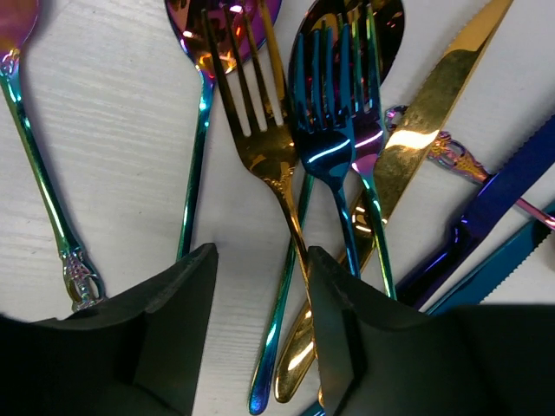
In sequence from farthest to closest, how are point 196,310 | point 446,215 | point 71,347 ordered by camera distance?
point 446,215 → point 196,310 → point 71,347

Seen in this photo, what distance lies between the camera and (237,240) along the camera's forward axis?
153 mm

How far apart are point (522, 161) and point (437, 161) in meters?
0.04

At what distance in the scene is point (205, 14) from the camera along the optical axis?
0.380ft

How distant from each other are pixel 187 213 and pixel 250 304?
0.06m

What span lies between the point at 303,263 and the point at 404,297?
0.192 feet

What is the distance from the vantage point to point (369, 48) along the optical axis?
0.12 metres

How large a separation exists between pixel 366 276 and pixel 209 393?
10.5 centimetres

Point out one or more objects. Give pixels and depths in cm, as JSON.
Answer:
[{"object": "teal spoon handle", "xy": [276, 320], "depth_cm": 16.8}, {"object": "gold fork", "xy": [260, 147], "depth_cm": 13.7}, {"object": "blue fork", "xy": [321, 131], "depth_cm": 12.9}]

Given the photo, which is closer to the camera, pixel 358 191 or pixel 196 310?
pixel 196 310

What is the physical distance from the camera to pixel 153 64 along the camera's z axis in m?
0.12

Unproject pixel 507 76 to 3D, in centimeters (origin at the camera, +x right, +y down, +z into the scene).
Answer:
(10.1, -5.9, 14.5)

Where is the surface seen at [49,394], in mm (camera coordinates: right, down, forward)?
(-30, 25, 45)

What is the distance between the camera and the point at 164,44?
0.400 ft

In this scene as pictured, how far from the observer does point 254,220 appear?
0.15 metres

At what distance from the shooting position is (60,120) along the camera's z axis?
12.6 cm

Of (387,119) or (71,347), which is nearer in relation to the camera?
(71,347)

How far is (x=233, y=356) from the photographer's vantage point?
0.572 ft
